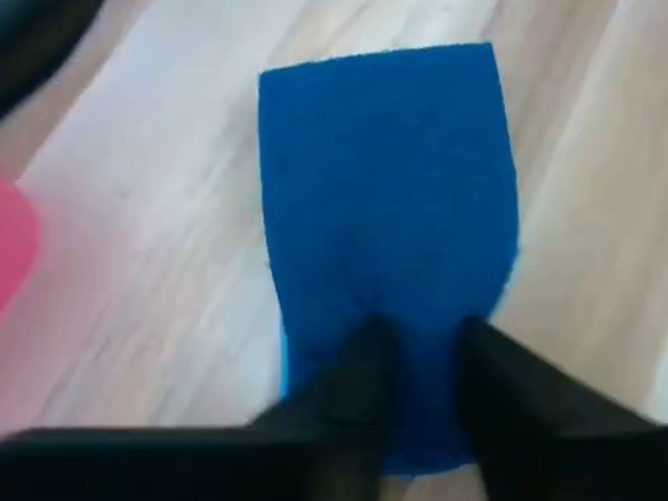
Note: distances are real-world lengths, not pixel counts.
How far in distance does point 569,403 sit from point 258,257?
0.071 metres

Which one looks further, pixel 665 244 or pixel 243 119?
pixel 243 119

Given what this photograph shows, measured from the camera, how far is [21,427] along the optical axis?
0.349ft

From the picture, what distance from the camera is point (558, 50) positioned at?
10.9 centimetres

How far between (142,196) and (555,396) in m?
0.100

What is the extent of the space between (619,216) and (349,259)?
62 mm

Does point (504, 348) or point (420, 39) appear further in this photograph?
point (420, 39)

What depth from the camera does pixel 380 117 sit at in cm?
10.5

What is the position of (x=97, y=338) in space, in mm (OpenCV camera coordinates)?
(-53, 20, 109)

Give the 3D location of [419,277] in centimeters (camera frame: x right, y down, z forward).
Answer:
(1.8, 0.6, 9.6)

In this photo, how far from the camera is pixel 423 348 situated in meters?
0.094

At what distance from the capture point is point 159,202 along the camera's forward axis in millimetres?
115

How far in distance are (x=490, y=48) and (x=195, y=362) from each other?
0.323 feet

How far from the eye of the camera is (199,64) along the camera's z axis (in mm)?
121

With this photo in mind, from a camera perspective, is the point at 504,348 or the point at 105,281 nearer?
the point at 504,348

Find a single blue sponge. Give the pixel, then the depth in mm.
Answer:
(387, 267), 98 mm

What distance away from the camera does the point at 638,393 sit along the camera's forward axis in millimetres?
90

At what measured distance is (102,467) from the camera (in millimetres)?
38
